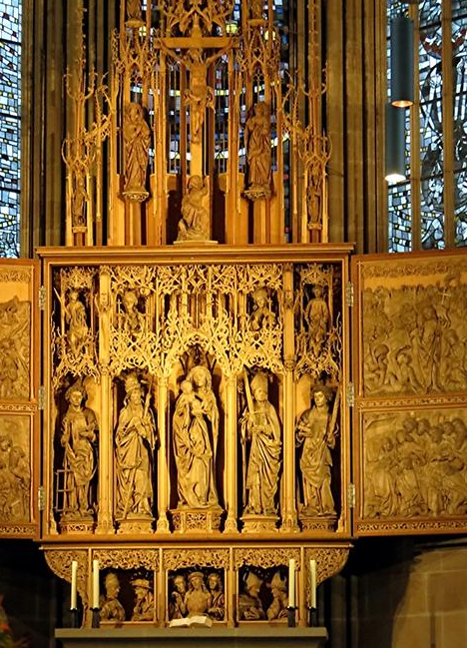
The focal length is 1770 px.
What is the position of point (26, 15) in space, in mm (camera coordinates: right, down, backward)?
(-2434, -3625, -20875)

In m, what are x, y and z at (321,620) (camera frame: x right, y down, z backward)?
(0.96, 3.22, -19.20)

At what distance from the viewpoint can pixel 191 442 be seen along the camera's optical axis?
1767 centimetres

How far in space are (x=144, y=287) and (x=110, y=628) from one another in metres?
3.46

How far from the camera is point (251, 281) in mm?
17976

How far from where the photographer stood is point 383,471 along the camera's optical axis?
17631mm

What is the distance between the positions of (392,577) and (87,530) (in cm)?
362

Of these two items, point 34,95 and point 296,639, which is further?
point 34,95

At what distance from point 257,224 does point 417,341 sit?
208cm

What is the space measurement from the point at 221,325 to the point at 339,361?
126 cm

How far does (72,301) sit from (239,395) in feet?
6.44

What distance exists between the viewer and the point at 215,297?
59.1 ft

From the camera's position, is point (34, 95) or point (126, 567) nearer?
point (126, 567)

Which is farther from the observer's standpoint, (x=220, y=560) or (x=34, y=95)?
(x=34, y=95)

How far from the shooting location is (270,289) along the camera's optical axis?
18036 mm

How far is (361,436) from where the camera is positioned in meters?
17.7

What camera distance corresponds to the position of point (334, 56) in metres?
20.6

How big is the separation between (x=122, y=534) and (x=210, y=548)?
88 centimetres

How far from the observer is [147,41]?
18.7m

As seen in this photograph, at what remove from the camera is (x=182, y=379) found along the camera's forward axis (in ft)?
58.9

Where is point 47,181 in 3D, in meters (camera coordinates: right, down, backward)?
(-2.14, -1.64, -20.41)
